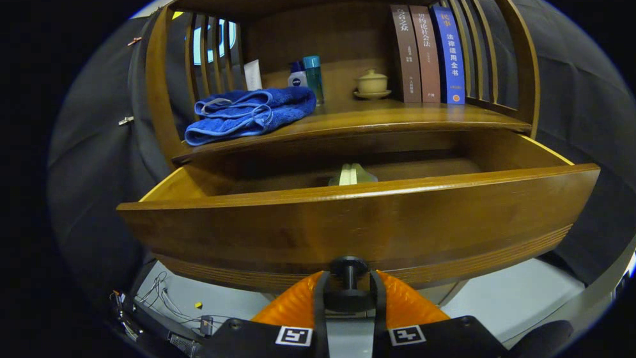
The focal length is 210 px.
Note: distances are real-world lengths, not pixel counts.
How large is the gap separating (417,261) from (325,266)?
67mm

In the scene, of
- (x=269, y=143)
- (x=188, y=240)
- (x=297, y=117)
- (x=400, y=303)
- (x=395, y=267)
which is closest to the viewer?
(x=400, y=303)

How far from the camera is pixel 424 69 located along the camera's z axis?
0.310 m

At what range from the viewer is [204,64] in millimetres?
316

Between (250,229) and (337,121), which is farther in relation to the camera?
(337,121)

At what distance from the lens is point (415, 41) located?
11.08 inches

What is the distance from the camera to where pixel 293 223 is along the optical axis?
0.411ft

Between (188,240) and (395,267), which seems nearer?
(395,267)

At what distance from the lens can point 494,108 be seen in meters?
0.238

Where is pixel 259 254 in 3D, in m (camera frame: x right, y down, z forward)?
(-0.046, 0.063, 0.144)

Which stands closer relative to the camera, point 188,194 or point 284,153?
point 188,194

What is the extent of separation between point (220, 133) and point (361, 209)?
24.2 centimetres

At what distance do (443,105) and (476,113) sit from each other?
0.279ft

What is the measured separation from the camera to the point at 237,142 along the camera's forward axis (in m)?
0.249

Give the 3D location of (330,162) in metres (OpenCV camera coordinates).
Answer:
(0.023, -0.034, 0.379)

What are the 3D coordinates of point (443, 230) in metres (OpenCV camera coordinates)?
(0.079, 0.037, 0.112)

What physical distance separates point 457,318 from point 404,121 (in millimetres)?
222

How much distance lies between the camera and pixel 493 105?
23.8 cm

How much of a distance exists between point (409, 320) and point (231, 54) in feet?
2.090

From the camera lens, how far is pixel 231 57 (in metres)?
0.419

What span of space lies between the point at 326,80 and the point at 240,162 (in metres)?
0.325

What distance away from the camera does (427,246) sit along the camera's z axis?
4.69 inches

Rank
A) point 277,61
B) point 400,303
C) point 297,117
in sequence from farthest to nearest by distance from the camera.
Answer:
point 277,61 → point 297,117 → point 400,303
